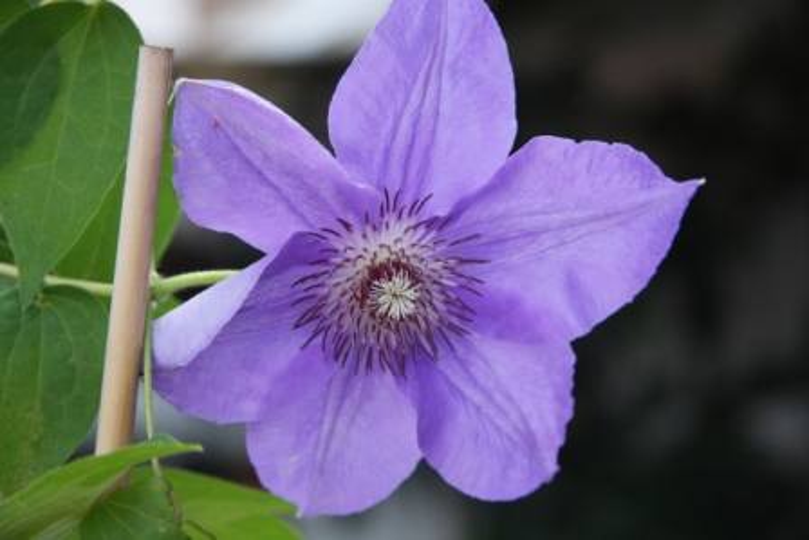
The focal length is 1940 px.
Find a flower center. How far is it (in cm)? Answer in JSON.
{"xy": [387, 289], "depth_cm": 56.0}
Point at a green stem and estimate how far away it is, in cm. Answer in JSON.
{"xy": [148, 385], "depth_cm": 52.1}
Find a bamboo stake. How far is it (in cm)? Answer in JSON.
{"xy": [136, 251], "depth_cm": 52.5}
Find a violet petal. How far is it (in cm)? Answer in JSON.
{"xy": [567, 235], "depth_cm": 54.1}
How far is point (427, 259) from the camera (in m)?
0.56
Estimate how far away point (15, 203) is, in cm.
54.7
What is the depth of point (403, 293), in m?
0.56
